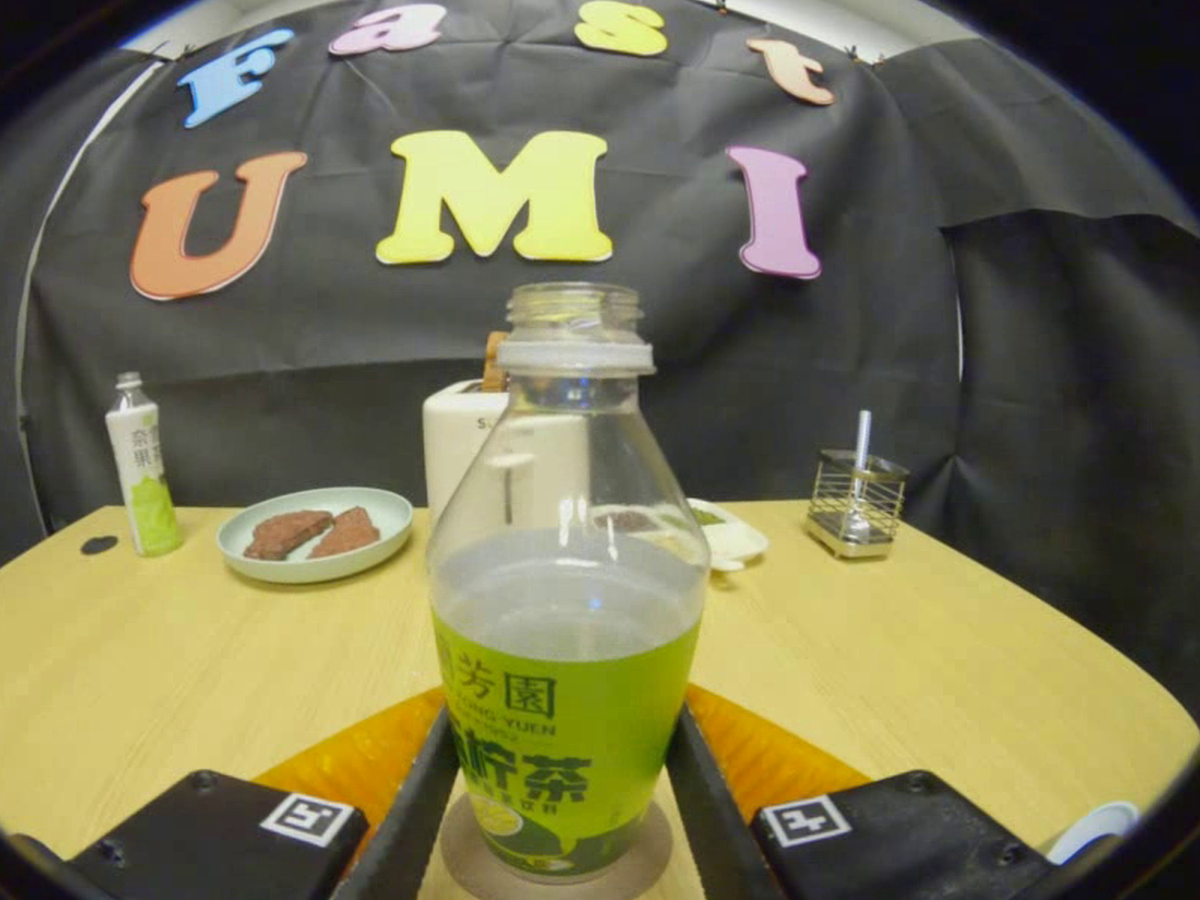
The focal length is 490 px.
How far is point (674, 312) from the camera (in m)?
0.611
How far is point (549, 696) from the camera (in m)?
0.086
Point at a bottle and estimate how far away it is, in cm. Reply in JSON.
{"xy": [567, 556], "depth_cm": 8.8}
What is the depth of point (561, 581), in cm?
8.7
